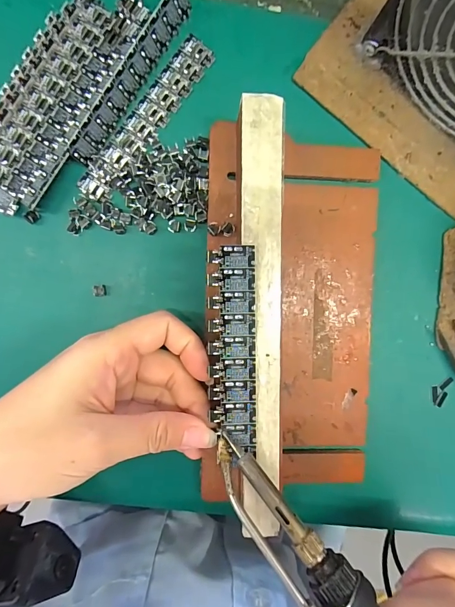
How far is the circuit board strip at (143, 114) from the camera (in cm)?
20.6
